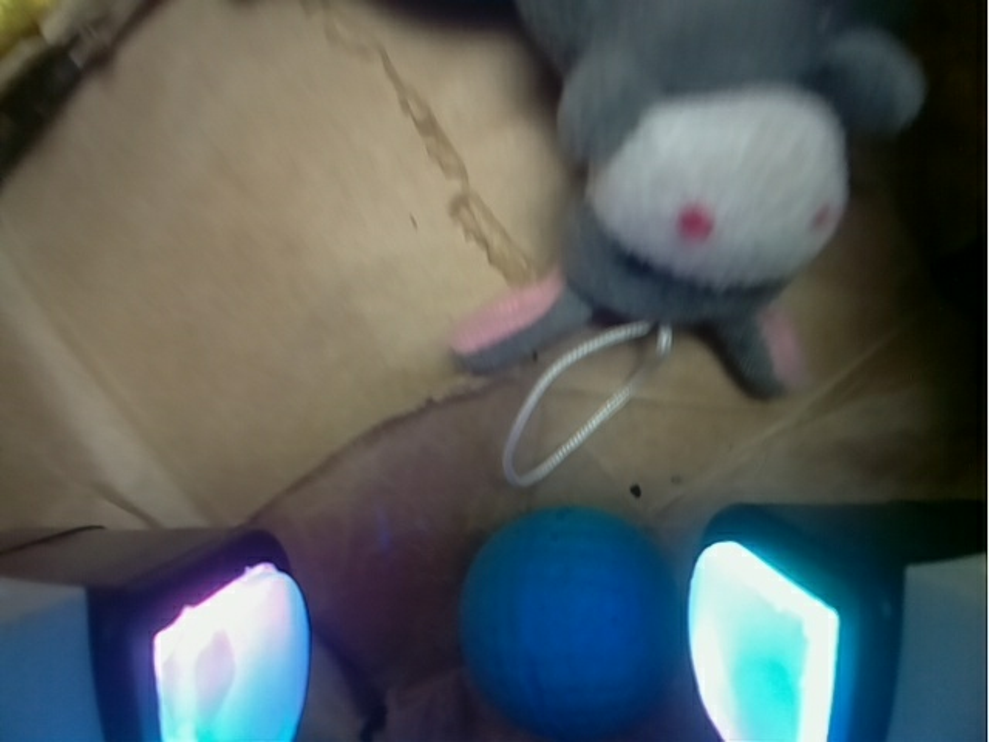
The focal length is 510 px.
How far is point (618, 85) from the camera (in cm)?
6.2
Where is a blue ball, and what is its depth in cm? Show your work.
Position in the image: (567, 614)
Edge pixels: (461, 623), (672, 623)
Span in the image = 672 - 461 = 211 px
True span ≈ 3.6 cm
Distance from the camera = focal length × true span / span in the image = 510 × 3.6 / 211 = 8.7 cm
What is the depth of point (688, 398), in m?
0.105
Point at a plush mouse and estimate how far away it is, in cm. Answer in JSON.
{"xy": [708, 112], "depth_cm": 5.9}
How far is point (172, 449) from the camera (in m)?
0.113
